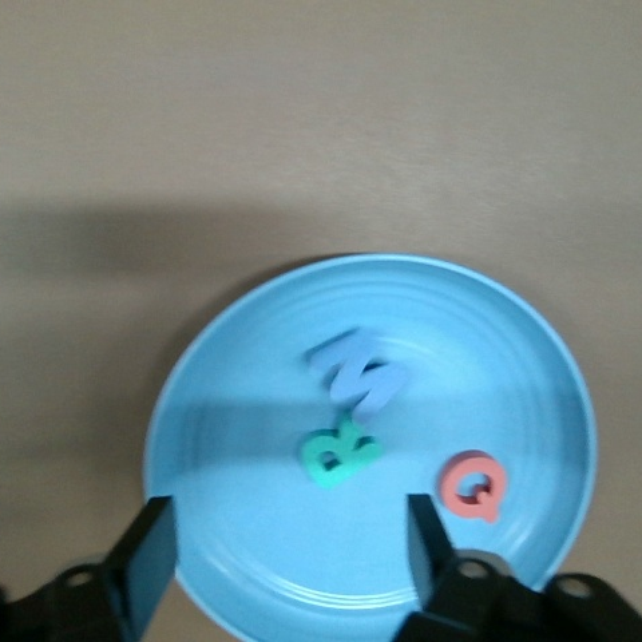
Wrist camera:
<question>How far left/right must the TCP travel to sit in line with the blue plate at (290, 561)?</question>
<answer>left 5 mm</answer>
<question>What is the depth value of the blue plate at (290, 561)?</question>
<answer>251 mm</answer>
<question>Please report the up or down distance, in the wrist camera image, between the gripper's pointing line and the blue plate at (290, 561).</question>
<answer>down 66 mm</answer>
